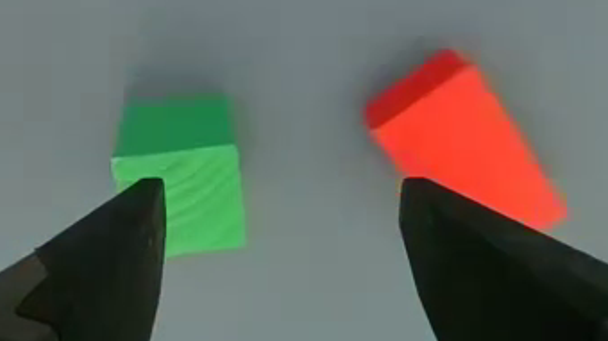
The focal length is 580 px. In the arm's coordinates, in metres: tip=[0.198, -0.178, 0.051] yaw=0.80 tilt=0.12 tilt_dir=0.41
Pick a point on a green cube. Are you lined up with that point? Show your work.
Green cube: pixel (177, 170)
Going straight down, the gripper lands at: (236, 79)
Error right in the picture: about -0.019 m
Error up in the picture: about -0.014 m
Picture right, in the arm's axes = (cos(yaw), sin(yaw)) = (cos(0.80), sin(0.80)) = (0.697, 0.717)
Picture up, in the arm's axes = (-sin(yaw), cos(yaw)) = (-0.717, 0.697)
Move = error right * picture right + error up * picture up = -0.019 * (0.697, 0.717) + (-0.014) * (-0.717, 0.697) = (-0.003, -0.023) m
Target = tip + move = (0.198, -0.178) + (-0.003, -0.023) = (0.195, -0.201) m
Distance to move = sqrt((-0.003)^2 + (-0.023)^2) = 0.023 m
Lined up (within 0.02 m)? 0.023 >= 0.02, so no
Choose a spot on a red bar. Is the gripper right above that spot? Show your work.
Red bar: pixel (465, 141)
Going straight down, the gripper lands at: (236, 79)
Error right in the picture: about 0.066 m
Error up in the picture: about -0.017 m
Picture right, in the arm's axes = (cos(yaw), sin(yaw)) = (cos(0.80), sin(0.80)) = (0.697, 0.717)
Picture up, in the arm's axes = (-sin(yaw), cos(yaw)) = (-0.717, 0.697)
Move = error right * picture right + error up * picture up = 0.066 * (0.697, 0.717) + (-0.017) * (-0.717, 0.697) = (0.058, 0.035) m
Target = tip + move = (0.198, -0.178) + (0.058, 0.035) = (0.256, -0.143) m
Distance to move = sqrt(0.058^2 + 0.035^2) = 0.068 m
Lined up (within 0.02 m)? 0.068 >= 0.02, so no
